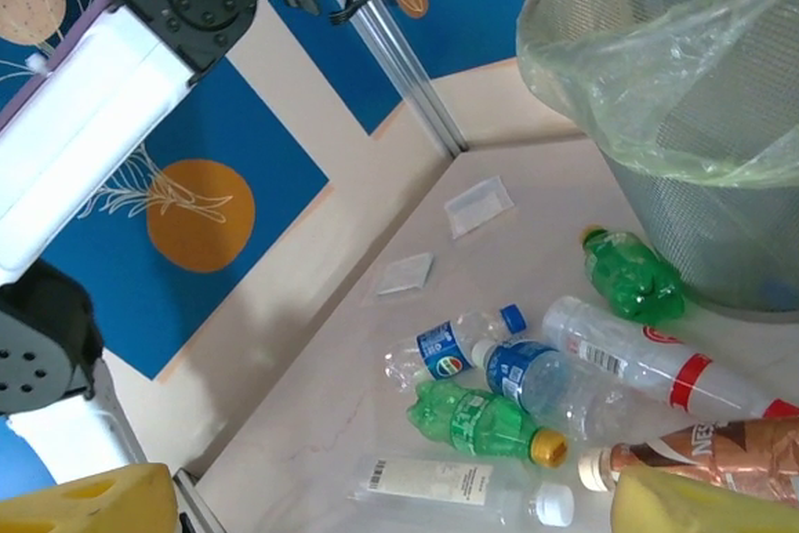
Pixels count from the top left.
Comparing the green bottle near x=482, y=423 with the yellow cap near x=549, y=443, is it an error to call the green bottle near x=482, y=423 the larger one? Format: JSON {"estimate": "no"}
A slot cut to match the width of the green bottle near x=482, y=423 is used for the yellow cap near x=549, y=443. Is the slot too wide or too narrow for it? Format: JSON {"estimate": "too wide"}
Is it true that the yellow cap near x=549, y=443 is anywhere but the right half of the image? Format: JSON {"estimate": "no"}
